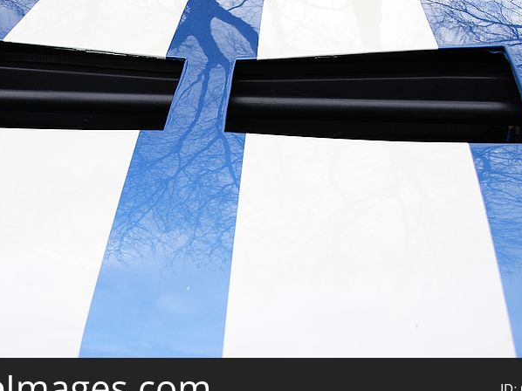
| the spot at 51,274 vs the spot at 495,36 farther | the spot at 495,36 |
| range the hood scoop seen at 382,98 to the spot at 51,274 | 0.57 metres |
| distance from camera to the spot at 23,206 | 1.45 metres |
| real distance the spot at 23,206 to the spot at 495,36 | 0.75 metres |
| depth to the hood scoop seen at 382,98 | 1.66 metres |
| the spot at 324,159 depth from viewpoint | 1.50 metres |
